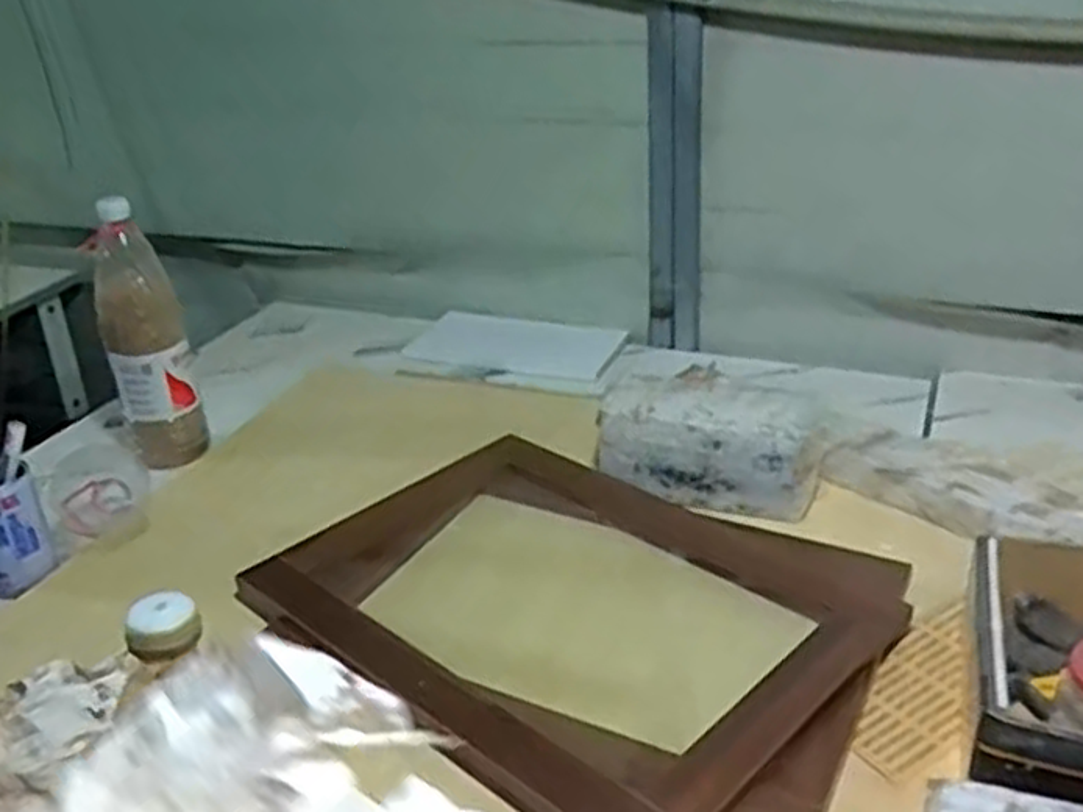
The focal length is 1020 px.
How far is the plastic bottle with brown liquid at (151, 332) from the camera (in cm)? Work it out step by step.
Opposite edges: (111, 195), (173, 468)
Actual size ≈ 30.5 cm
Size in pixels = sqrt((173 - 111)^2 + (468 - 195)^2) = 280 px
Distance = focal length * actual size / size in pixels = 1020 * 30.5 / 280 = 111.1 cm
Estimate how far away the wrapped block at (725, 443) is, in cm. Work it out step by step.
Opposite edges: (597, 415), (822, 461)
Actual size ≈ 23.3 cm
Size in pixels = sqrt((822 - 597)^2 + (461 - 415)^2) = 230 px
Distance = focal length * actual size / size in pixels = 1020 * 23.3 / 230 = 103.3 cm
